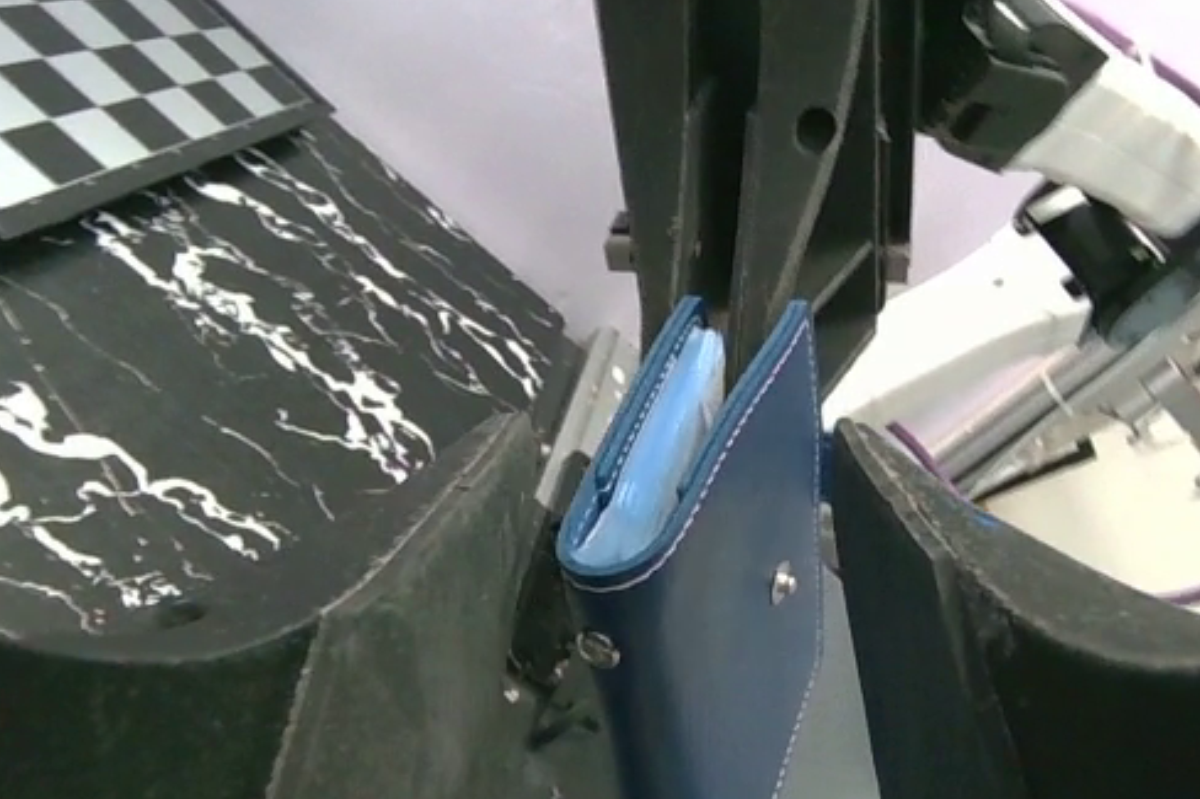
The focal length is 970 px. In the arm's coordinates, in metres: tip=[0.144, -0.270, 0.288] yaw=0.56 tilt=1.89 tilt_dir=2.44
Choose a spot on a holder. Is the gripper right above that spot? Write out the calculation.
Holder: at (719, 660)
Spot straight below the gripper: (678, 440)
Gap right in the image ≈ 0.025 m
Gap up in the image ≈ -0.015 m
Image right, in the arm's axes = (cos(yaw), sin(yaw)) = (cos(0.56), sin(0.56)) = (0.847, 0.531)
Image up, in the arm's axes = (-sin(yaw), cos(yaw)) = (-0.531, 0.847)
Move = gap right * image right + gap up * image up = 0.025 * (0.847, 0.531) + (-0.015) * (-0.531, 0.847) = (0.029, 0.001) m
Goal = tip + move = (0.144, -0.270) + (0.029, 0.001) = (0.173, -0.269) m
Length of the move = sqrt(0.029^2 + 0.001^2) = 0.029 m
Lined up (within 0.02 m)? 0.029 >= 0.02, so no
